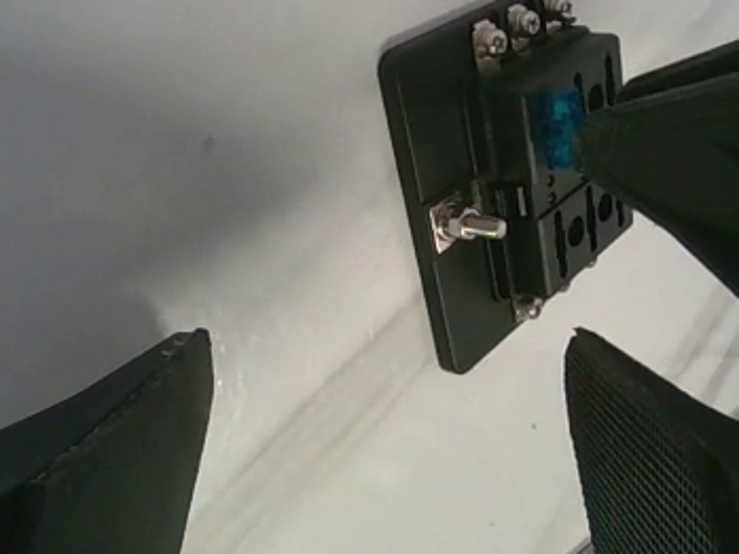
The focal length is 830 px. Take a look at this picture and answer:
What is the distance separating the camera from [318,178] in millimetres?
173

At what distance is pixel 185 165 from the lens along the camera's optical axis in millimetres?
150

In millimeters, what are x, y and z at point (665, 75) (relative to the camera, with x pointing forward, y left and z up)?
(180, -66, 45)

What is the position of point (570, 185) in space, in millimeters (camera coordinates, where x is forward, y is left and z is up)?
(209, -51, 24)

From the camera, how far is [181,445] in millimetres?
125

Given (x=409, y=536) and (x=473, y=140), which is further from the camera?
(x=409, y=536)

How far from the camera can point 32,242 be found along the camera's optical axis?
0.436 feet

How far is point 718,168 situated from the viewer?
6.13 inches

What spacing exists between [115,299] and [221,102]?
0.041 meters

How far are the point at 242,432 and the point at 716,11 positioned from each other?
9.33 inches

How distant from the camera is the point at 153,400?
0.111m

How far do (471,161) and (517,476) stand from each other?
0.108 m

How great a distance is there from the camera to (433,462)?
0.222 m

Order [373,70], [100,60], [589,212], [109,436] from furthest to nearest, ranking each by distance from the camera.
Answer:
[589,212] > [373,70] > [100,60] > [109,436]

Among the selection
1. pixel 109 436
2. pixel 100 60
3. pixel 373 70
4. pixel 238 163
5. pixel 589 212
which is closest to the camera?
pixel 109 436

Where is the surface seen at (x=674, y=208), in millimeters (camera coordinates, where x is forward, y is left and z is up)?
(169, -63, 14)

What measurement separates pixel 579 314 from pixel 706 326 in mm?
108

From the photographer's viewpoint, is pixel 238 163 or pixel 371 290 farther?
pixel 371 290

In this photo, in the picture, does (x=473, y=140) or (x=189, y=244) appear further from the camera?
(x=473, y=140)

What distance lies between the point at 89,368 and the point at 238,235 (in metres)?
0.037

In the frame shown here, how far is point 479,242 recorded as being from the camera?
20.7cm

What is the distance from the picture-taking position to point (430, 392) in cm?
21.5

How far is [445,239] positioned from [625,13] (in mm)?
110
